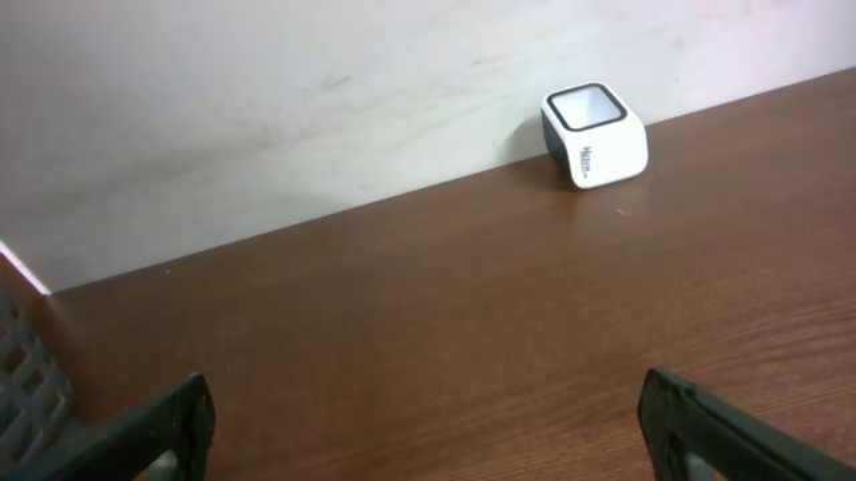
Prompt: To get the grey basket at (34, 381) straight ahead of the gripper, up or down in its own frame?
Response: down

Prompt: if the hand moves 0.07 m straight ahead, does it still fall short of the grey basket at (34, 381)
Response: yes

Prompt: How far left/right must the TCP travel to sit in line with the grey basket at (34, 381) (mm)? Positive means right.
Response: -291

